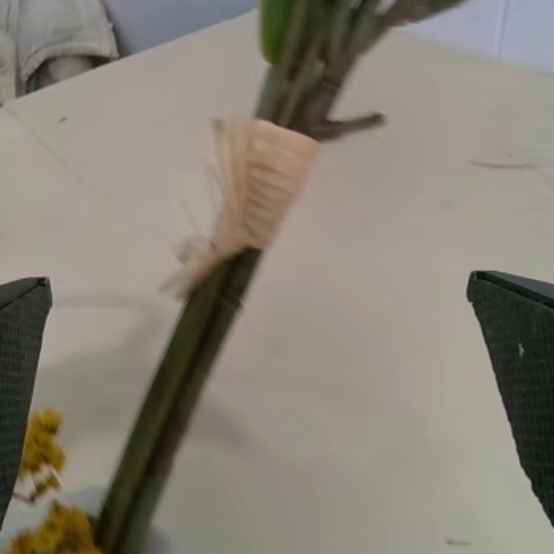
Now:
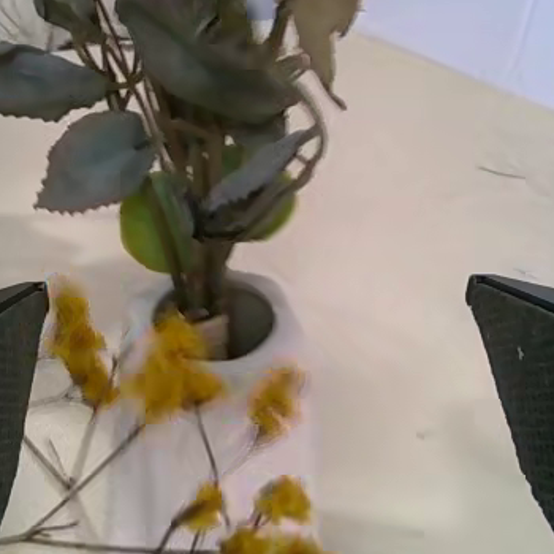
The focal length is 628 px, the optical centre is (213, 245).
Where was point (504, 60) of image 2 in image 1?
[488, 29]
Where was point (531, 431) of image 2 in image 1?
on the gripper
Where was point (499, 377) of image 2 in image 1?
on the gripper
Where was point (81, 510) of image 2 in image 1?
out of view
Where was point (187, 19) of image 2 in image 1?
moved
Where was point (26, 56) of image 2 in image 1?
moved
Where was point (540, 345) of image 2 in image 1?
on the gripper
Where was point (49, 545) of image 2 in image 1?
out of view
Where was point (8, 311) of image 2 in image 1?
on the gripper
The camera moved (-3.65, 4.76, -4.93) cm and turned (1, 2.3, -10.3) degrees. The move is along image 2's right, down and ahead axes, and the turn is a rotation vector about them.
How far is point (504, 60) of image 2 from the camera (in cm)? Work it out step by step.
Same point in image 1: (488, 29)
Lens distortion: small
With the camera's turn undone = (488, 29) rotated by (-1, -2.3, 10.3) degrees = (489, 94)
Disparity in y = 94 - 60 = 34 px
Pixels from centre = 94 - 245 = -151 px
Depth = (focal length * move down - pixels from centre * move ahead) / disparity = (628 * 4.76 - (-151) * (-4.93)) / 34 = (2989.28 - 744.43) / 34 = 2244.85 / 34 = 66.0 cm
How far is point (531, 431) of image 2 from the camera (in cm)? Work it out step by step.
Same point in image 1: it moves with the camera, so can't triangulate
Depth ~ 8.5 cm
